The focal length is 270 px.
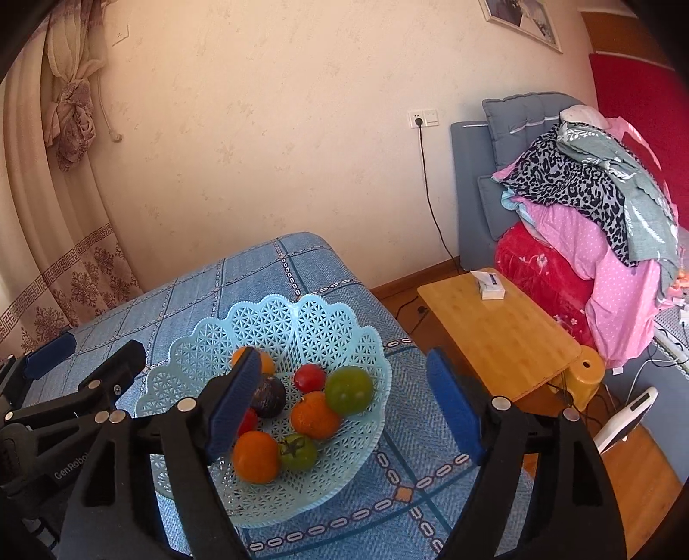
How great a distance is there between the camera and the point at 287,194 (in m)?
1.075

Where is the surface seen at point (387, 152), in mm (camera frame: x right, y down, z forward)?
(214, -603, 1112)

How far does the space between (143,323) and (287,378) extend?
343 mm

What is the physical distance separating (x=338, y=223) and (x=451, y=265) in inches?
30.21

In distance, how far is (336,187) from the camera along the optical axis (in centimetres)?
112.4

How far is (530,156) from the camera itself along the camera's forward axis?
3.049 ft

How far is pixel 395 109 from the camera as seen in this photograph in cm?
101.9

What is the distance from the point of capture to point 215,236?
1.054 meters

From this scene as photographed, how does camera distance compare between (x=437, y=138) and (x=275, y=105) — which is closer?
(x=275, y=105)

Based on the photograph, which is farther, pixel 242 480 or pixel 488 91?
pixel 488 91

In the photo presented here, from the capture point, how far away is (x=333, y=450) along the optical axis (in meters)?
0.158

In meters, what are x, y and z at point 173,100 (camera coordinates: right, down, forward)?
(-0.685, -0.741, 0.719)

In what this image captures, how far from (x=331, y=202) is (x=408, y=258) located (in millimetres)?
533

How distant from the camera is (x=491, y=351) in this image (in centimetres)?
69.3

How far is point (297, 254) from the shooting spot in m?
0.439

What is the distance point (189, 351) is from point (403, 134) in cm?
123.7

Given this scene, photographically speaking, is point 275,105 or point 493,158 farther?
point 493,158

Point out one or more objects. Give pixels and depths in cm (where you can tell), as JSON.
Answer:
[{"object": "dark plum", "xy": [269, 394], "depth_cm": 18.9}, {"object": "low wooden table", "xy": [500, 332], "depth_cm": 73.9}, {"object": "tissue box", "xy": [489, 284], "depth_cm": 86.5}, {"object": "light blue lattice basket", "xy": [276, 310], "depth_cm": 26.3}, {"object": "yellow stool", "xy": [586, 375]}]
